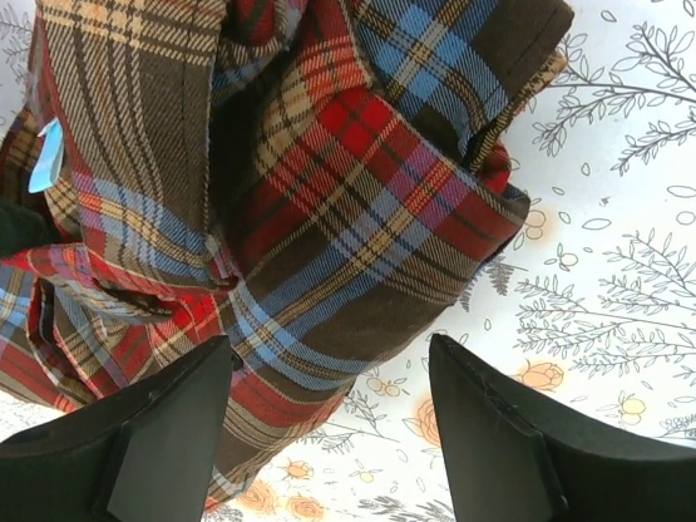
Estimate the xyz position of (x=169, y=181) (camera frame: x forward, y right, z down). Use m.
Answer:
(0.130, -0.047, -0.021)

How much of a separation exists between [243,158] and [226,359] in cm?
6.4

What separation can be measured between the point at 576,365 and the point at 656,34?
14.3cm

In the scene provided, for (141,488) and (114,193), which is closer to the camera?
(141,488)

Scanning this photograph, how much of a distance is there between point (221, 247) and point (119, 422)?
0.318 ft

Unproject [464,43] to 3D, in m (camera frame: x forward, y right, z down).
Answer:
(0.135, 0.031, -0.058)

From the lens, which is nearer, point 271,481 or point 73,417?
point 73,417

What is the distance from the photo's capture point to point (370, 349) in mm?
179

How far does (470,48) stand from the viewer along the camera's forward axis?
0.443 ft

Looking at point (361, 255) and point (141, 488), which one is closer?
point (141, 488)

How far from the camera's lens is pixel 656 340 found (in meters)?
0.222

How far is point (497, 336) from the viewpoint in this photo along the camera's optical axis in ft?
0.796

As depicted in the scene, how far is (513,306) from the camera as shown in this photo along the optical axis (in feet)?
0.766

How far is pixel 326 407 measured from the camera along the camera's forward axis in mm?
218

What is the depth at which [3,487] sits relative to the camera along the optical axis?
0.047 metres

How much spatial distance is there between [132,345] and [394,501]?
19.4 centimetres

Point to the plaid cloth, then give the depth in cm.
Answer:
(309,227), 15.6 cm

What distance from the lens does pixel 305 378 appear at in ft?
0.626
